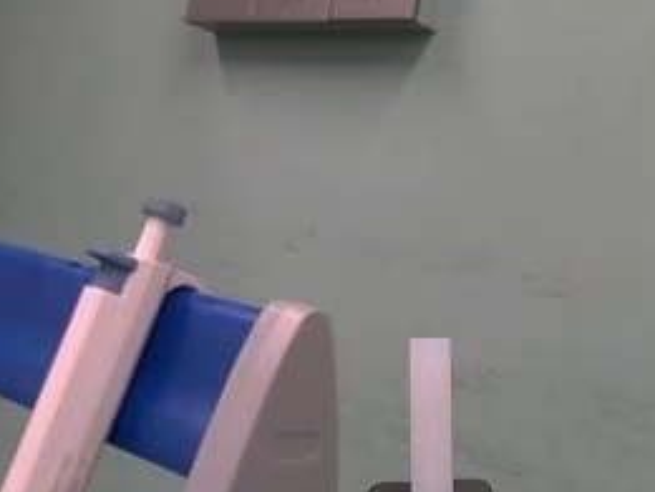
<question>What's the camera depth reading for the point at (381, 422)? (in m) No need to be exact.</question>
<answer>Approximately 0.81 meters</answer>
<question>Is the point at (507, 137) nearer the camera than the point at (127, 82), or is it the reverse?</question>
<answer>The point at (507, 137)</answer>
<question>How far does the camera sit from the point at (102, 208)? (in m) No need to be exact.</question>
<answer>Approximately 1.04 meters</answer>
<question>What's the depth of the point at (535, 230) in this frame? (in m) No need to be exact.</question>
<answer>Approximately 0.74 meters</answer>
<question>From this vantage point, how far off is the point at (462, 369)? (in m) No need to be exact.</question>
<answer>Approximately 0.77 meters</answer>
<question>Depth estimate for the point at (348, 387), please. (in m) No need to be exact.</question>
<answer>Approximately 0.83 meters</answer>
